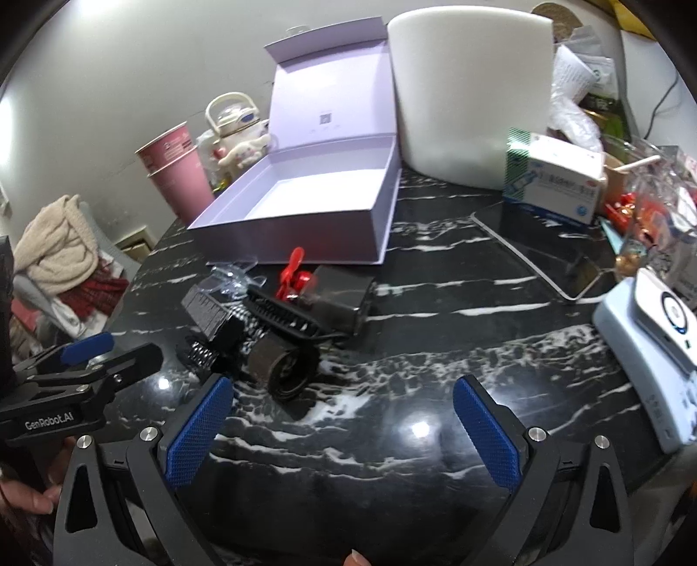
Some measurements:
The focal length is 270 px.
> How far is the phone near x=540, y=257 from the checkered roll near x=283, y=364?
Approx. 0.237 metres
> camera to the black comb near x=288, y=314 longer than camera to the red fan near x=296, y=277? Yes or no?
No
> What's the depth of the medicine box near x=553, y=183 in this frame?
Approx. 0.206 metres
